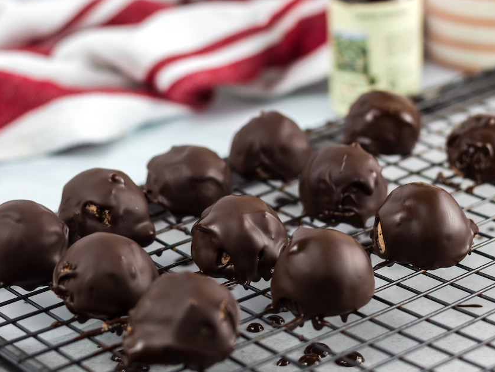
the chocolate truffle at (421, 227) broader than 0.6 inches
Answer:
Yes
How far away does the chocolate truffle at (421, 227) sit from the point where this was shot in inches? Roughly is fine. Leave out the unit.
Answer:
14
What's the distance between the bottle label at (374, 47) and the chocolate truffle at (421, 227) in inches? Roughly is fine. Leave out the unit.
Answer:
7
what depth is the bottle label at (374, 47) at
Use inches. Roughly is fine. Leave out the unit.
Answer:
20
